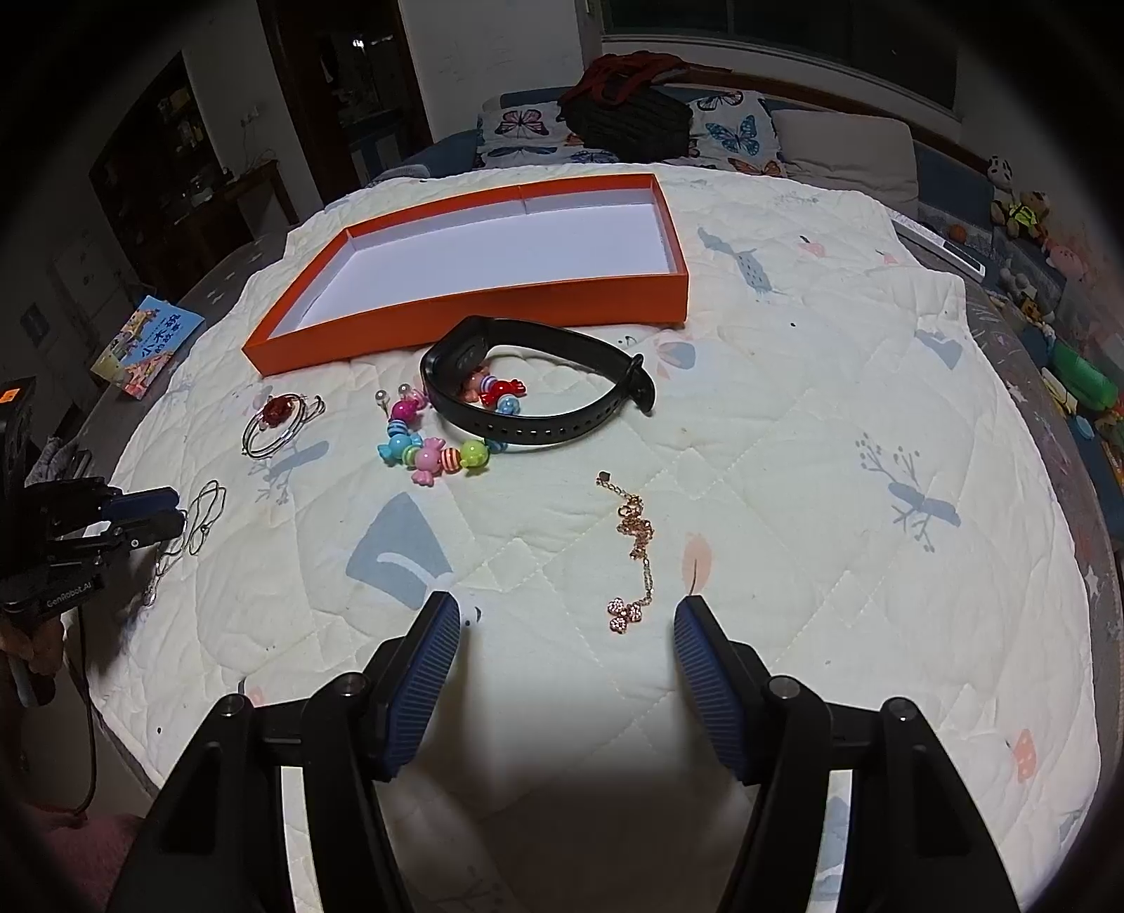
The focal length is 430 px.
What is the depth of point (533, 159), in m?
1.26
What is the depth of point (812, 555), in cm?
13.7
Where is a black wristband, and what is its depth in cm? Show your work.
Location: (462, 350)
Opposite edges: (421, 368), (654, 401)
Span in the image = √((654 - 421)² + (401 - 368)²) = 235 px
True span ≈ 10.0 cm
Depth = focal length · true span / span in the image = 430 · 10.0 / 235 = 18.3 cm
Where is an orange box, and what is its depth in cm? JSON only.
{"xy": [567, 251], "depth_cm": 27.1}
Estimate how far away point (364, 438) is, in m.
0.20
